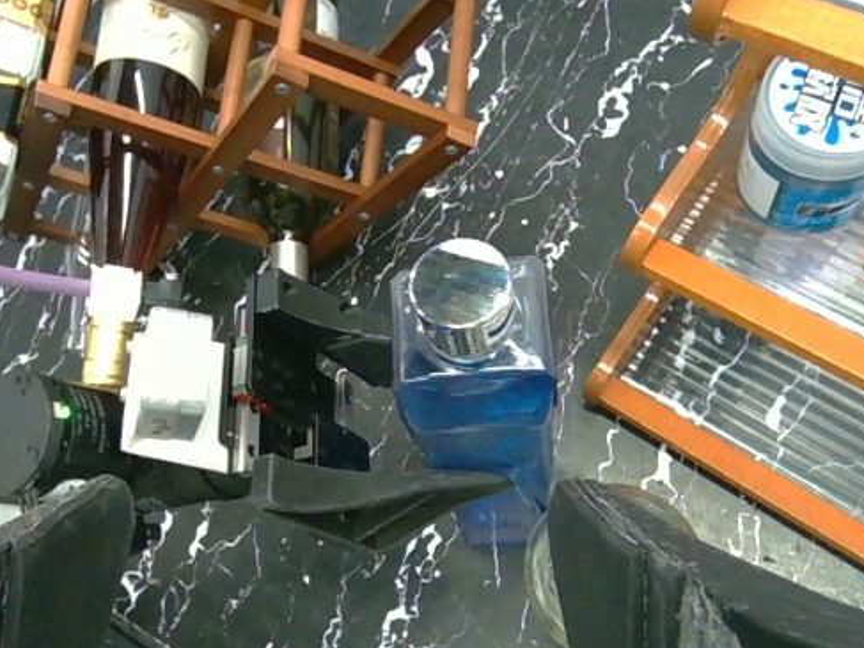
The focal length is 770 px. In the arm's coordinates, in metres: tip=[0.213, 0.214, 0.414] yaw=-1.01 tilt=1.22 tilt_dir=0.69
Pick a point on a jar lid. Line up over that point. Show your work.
Jar lid: at (460, 290)
Going straight down, the gripper lands at: (558, 611)
Error right in the image: about 0.003 m
Error up in the image: about 0.095 m
Image right, in the arm's axes = (cos(yaw), sin(yaw)) = (cos(-1.01), sin(-1.01)) = (0.532, -0.847)
Image up, in the arm's axes = (-sin(yaw), cos(yaw)) = (0.847, 0.532)
Move = error right * image right + error up * image up = 0.003 * (0.532, -0.847) + 0.095 * (0.847, 0.532) = (0.082, 0.048) m
Goal = tip + move = (0.213, 0.214) + (0.082, 0.048) = (0.295, 0.262) m
Length of the move = sqrt(0.082^2 + 0.048^2) = 0.095 m
Lined up before moving (within 0.02 m)? 0.095 >= 0.02, so no
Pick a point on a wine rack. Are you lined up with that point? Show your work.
Wine rack: at (320, 66)
Going straight down, the gripper lands at: (558, 611)
Error right in the image: about -0.080 m
Error up in the image: about 0.270 m
Image right, in the arm's axes = (cos(yaw), sin(yaw)) = (cos(-1.01), sin(-1.01)) = (0.532, -0.847)
Image up, in the arm's axes = (-sin(yaw), cos(yaw)) = (0.847, 0.532)
Move = error right * image right + error up * image up = -0.080 * (0.532, -0.847) + 0.270 * (0.847, 0.532) = (0.186, 0.211) m
Goal = tip + move = (0.213, 0.214) + (0.186, 0.211) = (0.399, 0.425) m
Length of the move = sqrt(0.186^2 + 0.211^2) = 0.281 m
Lined up (within 0.02 m)? 0.281 >= 0.02, so no
